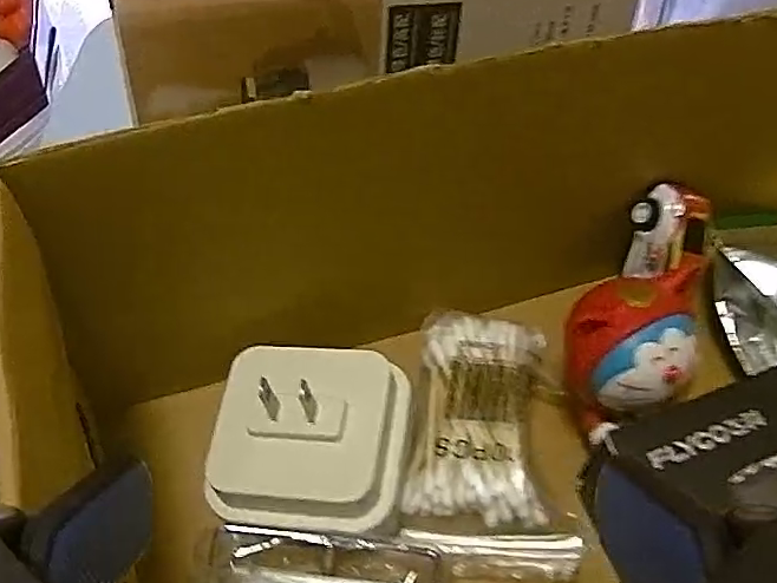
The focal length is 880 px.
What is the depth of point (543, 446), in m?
0.300
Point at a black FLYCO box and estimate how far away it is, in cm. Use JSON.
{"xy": [744, 463], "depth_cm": 25.8}
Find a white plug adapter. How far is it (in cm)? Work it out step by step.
Position in the image: (307, 439)
Opposite edges: (213, 429), (408, 449)
Size in the image = sqrt((408 - 213)^2 + (449 - 429)^2) = 196 px
Physical size ≈ 6.3 cm
Distance = focal length * physical size / size in the image = 880 * 6.3 / 196 = 28.3 cm
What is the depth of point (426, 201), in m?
0.281
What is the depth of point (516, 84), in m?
0.255
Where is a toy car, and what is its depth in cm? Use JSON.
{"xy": [667, 221], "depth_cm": 30.9}
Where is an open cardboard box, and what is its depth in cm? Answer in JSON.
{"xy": [461, 97], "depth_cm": 25.2}
